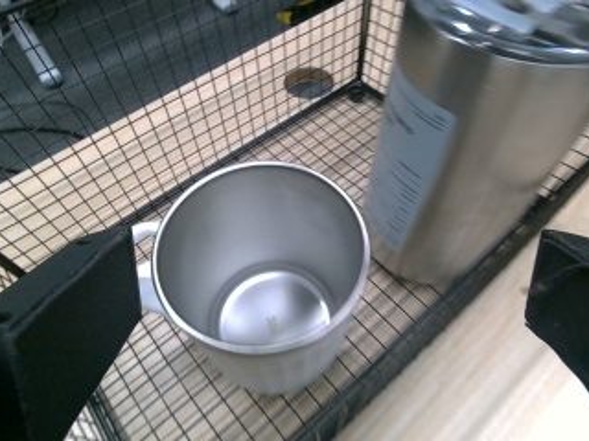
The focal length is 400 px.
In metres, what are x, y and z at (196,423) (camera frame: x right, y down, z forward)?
(-0.056, 0.115, 0.225)

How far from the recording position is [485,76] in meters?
0.131

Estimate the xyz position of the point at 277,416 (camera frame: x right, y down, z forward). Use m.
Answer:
(-0.010, 0.111, 0.224)

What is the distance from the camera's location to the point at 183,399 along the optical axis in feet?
0.760

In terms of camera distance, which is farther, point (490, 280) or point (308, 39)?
point (308, 39)

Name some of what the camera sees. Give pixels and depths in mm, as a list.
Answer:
- mug (265, 271): 264 mm

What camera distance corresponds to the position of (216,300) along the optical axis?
0.248 metres

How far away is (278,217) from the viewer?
23.2cm

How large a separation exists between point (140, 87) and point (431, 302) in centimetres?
138.1

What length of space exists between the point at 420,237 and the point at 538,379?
0.368ft

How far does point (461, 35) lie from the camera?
12.9cm

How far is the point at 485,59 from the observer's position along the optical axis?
0.127 m

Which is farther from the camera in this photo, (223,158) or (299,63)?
(299,63)

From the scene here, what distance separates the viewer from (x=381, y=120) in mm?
201

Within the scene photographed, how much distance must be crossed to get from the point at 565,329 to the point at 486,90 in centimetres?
8.7

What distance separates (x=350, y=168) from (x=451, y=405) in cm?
18.4

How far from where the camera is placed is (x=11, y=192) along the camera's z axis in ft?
1.089
